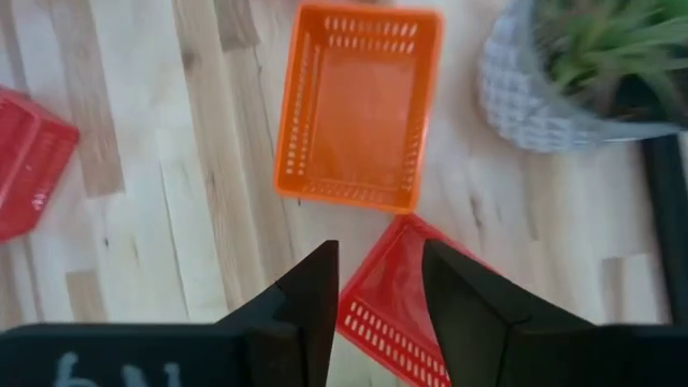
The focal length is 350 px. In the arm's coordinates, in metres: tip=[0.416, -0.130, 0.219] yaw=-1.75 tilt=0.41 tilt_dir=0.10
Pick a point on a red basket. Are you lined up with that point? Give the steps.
Red basket: pixel (39, 140)
Going straight down, the gripper lands at: (384, 223)
Error right in the picture ≈ -0.327 m
Error up in the picture ≈ 0.077 m
Picture right, in the arm's axes = (cos(yaw), sin(yaw)) = (cos(-1.75), sin(-1.75)) = (-0.178, -0.984)
Picture up, in the arm's axes = (-sin(yaw), cos(yaw)) = (0.984, -0.178)
Move = error right × picture right + error up × picture up = -0.327 × (-0.178, -0.984) + 0.077 × (0.984, -0.178) = (0.134, 0.308) m
Target = tip + move = (0.416, -0.130) + (0.134, 0.308) = (0.550, 0.178) m
Length of the move = √(0.134² + 0.308²) = 0.336 m
Lined up (within 0.02 m)? 0.336 ≥ 0.02, so no
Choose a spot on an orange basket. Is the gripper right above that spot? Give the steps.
Orange basket: pixel (359, 89)
Going straight down, the gripper lands at: (384, 223)
Error right in the picture ≈ -0.024 m
Error up in the picture ≈ 0.129 m
Picture right, in the arm's axes = (cos(yaw), sin(yaw)) = (cos(-1.75), sin(-1.75)) = (-0.178, -0.984)
Picture up, in the arm's axes = (-sin(yaw), cos(yaw)) = (0.984, -0.178)
Move = error right × picture right + error up × picture up = -0.024 × (-0.178, -0.984) + 0.129 × (0.984, -0.178) = (0.131, 0.001) m
Target = tip + move = (0.416, -0.130) + (0.131, 0.001) = (0.547, -0.129) m
Length of the move = √(0.131² + 0.001²) = 0.131 m
Lined up (within 0.02 m)? 0.131 ≥ 0.02, so no
